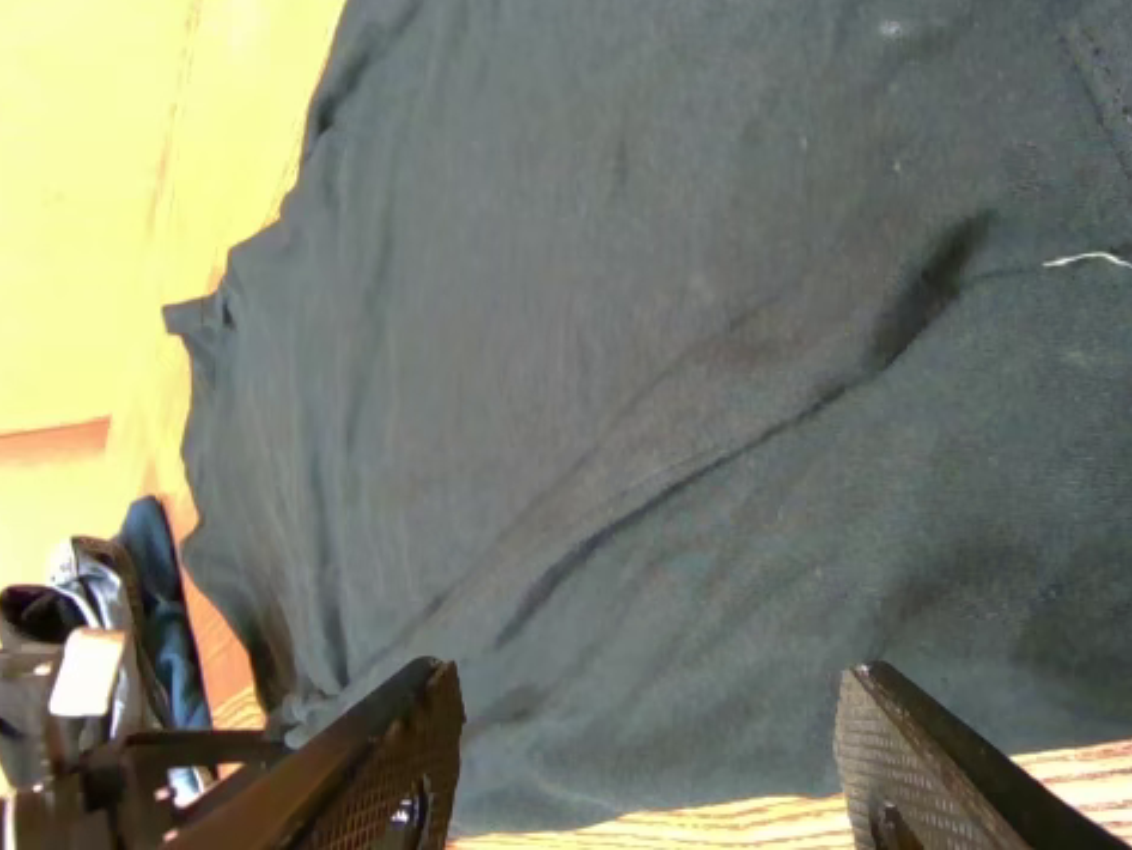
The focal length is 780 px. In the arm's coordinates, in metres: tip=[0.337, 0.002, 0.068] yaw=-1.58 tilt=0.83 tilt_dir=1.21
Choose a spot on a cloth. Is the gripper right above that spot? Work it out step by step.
Cloth: at (678, 429)
Where the gripper would land: (945, 549)
Gap right in the image: about -0.073 m
Gap up in the image: about 0.013 m
Image right, in the arm's axes = (cos(yaw), sin(yaw)) = (cos(-1.58), sin(-1.58)) = (-0.009, -1.000)
Image up, in the arm's axes = (-sin(yaw), cos(yaw)) = (1.000, -0.009)
Move = gap right * image right + gap up * image up = -0.073 * (-0.009, -1.000) + 0.013 * (1.000, -0.009) = (0.014, 0.073) m
Target = tip + move = (0.337, 0.002) + (0.014, 0.073) = (0.351, 0.075) m
Length of the move = sqrt(0.014^2 + 0.073^2) = 0.074 m
Lined up (within 0.02 m)? 0.074 >= 0.02, so no
